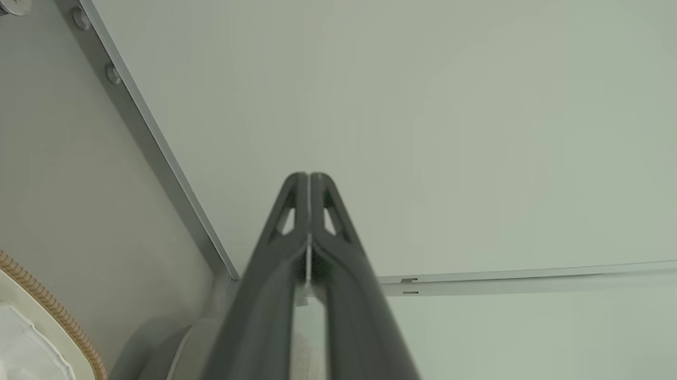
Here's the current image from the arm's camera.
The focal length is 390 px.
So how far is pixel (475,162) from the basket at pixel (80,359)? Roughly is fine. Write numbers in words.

Sixty-four centimetres.

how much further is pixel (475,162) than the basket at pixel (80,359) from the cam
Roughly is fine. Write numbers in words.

Twenty-seven centimetres.

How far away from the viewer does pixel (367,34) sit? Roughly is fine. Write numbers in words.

Fifty-six centimetres.

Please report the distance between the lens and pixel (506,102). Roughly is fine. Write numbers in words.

Sixty-one centimetres.

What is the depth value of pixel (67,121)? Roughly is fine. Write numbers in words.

Fifty-seven centimetres.

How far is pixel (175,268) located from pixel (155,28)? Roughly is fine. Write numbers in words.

Fifty-one centimetres.

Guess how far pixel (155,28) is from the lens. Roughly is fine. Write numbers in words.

Fifty-six centimetres.

